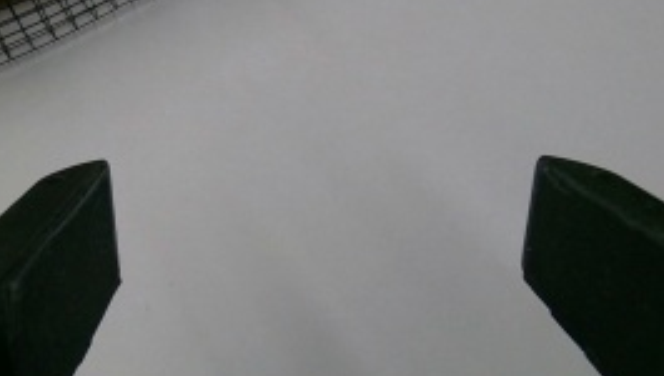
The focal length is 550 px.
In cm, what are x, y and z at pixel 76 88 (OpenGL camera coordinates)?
(-13.4, 5.2, -27.1)

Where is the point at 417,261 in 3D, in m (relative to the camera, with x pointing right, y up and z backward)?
(0.035, -0.030, -0.234)

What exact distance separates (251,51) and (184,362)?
16.3 centimetres

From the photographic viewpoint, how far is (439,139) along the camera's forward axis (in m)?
0.27

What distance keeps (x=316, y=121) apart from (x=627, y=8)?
19.4cm

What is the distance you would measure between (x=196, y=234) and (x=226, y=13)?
0.457 ft

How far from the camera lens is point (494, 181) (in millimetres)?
256

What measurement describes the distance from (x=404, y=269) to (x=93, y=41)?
0.679 feet

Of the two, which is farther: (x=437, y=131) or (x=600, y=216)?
(x=437, y=131)

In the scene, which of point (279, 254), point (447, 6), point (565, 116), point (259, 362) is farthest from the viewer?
point (447, 6)

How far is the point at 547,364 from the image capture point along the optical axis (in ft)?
0.71

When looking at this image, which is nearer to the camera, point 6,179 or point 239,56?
point 6,179

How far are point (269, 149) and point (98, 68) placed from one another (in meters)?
0.11

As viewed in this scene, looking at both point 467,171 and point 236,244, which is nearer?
point 236,244

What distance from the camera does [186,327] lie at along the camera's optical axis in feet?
0.70

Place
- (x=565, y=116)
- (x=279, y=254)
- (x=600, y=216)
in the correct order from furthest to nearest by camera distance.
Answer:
(x=565, y=116)
(x=279, y=254)
(x=600, y=216)

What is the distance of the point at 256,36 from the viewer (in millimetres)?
296

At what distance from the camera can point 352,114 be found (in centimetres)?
27.1

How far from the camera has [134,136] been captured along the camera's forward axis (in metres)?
0.26

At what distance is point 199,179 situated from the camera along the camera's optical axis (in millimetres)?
247

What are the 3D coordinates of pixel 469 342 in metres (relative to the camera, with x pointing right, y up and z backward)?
(0.052, -0.058, -0.219)

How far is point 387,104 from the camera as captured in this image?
0.906ft

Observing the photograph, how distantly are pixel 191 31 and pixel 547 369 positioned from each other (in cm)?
23.5
